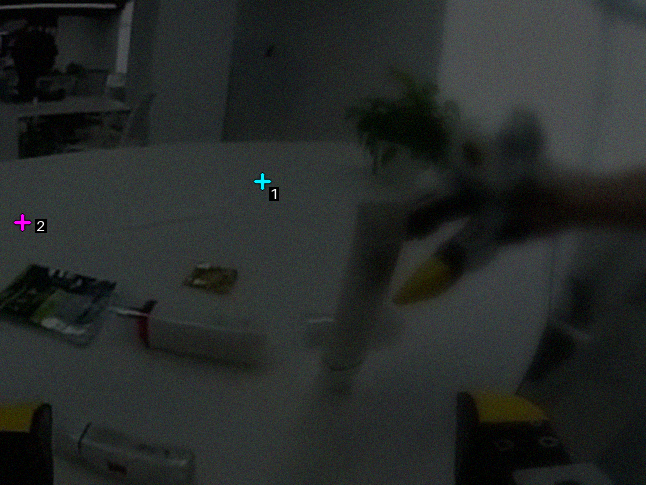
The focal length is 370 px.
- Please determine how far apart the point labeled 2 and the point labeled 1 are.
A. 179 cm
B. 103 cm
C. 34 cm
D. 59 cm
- D. 59 cm
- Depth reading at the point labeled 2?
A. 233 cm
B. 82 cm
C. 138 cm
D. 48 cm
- D. 48 cm
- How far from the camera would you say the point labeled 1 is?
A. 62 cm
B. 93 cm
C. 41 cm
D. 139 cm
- B. 93 cm
